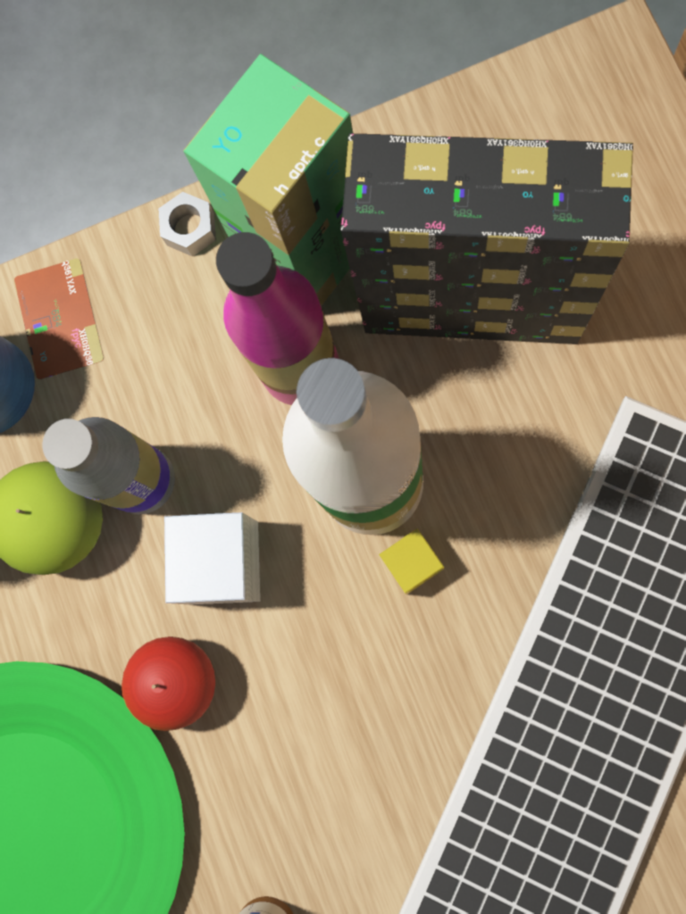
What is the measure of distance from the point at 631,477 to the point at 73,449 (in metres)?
0.377

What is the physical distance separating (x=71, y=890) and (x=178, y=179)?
1.234 m

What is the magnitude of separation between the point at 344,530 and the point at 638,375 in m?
0.241

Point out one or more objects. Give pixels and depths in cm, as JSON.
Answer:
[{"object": "block", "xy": [212, 559], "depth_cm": 68.3}]

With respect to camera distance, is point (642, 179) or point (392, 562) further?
point (642, 179)

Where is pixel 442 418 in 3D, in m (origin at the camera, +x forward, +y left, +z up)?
(0.750, -0.073, 0.029)

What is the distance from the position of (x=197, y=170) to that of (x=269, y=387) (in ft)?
0.563

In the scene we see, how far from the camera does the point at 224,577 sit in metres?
0.681

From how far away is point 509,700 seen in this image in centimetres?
69.7

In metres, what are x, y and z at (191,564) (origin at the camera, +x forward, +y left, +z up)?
(0.684, 0.101, -0.072)

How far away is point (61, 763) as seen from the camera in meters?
0.730

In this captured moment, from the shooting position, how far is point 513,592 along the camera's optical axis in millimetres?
725

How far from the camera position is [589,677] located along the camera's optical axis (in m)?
0.695

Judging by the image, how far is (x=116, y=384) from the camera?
77.6cm

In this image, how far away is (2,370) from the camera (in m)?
0.722

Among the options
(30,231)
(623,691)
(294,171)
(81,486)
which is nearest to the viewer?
(294,171)

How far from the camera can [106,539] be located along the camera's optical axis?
2.484 ft

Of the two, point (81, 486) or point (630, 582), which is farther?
point (630, 582)
